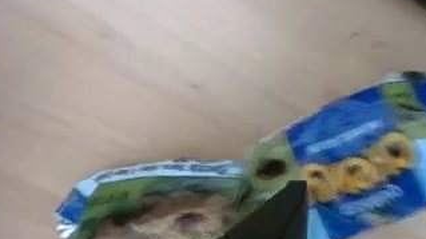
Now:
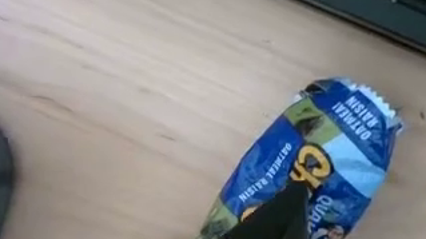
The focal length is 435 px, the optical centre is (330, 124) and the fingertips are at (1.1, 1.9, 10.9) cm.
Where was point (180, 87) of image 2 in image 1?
out of view
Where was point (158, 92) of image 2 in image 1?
out of view
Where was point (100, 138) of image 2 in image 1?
[24, 26]
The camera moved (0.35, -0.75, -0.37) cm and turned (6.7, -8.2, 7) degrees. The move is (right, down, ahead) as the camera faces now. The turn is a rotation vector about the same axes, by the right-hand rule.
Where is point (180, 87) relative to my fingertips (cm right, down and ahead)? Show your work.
In image 1: out of view, so can't triangulate
Depth by eye ~ 13.9 cm
Right of the camera = (x - centre x) * depth / focal length = (180 - 330) * 13.9 / 435 = -4.8 cm
Down from the camera = (y - centre y) * depth / focal length = (87 - 124) * 13.9 / 435 = -1.2 cm
From the fingertips = (right, down, depth) - fingertips = (-4.8, -1.2, 13.9) - (1.1, 1.9, 10.9) = (-5.9, -3.1, 3.0) cm
Is that point where the fingertips would close? no
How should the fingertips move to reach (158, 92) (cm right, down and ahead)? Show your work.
In image 1: out of view, so can't triangulate
Depth by eye ~ 14.0 cm
Right of the camera = (x - centre x) * depth / focal length = (158 - 330) * 14.0 / 435 = -5.5 cm
Down from the camera = (y - centre y) * depth / focal length = (92 - 124) * 14.0 / 435 = -1.0 cm
From the fingertips = (right, down, depth) - fingertips = (-5.5, -1.0, 14.0) - (1.1, 1.9, 10.9) = (-6.6, -2.9, 3.1) cm
Is that point where the fingertips would close? no
